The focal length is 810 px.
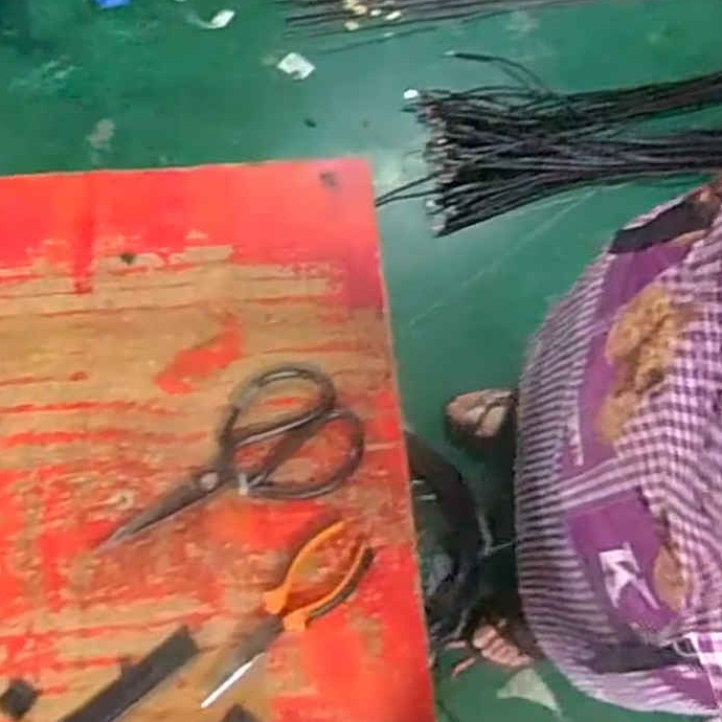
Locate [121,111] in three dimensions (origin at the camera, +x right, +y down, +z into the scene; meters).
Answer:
(-0.495, -0.517, 1.677)

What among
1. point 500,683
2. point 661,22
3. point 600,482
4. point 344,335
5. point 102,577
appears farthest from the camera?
point 661,22

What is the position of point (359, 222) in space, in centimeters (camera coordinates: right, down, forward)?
(-0.1, -12.9, 75.6)

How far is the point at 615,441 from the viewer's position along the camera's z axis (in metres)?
0.539

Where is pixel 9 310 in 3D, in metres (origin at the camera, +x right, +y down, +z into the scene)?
(-0.306, -0.044, 0.703)

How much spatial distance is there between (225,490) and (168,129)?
1225 millimetres

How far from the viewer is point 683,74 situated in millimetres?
1767

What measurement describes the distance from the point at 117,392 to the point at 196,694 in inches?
9.85

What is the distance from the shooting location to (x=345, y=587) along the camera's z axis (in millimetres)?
623

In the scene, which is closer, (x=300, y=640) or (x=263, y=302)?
(x=300, y=640)

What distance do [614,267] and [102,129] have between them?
131.8cm

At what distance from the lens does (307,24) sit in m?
1.783

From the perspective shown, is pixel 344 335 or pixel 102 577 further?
pixel 344 335

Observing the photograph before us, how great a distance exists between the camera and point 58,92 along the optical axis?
168.3 centimetres

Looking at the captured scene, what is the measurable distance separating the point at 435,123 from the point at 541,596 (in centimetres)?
115.5

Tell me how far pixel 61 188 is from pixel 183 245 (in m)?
0.132

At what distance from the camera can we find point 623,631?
0.604 metres

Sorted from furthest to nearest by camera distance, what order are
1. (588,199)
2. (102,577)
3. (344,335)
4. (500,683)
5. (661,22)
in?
(661,22) > (588,199) > (500,683) > (344,335) > (102,577)

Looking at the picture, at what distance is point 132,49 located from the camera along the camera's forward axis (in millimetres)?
1736

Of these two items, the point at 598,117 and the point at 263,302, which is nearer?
the point at 263,302

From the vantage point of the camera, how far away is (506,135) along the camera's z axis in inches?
66.19

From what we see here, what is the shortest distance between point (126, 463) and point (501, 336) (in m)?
1.016

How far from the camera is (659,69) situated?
1774 millimetres
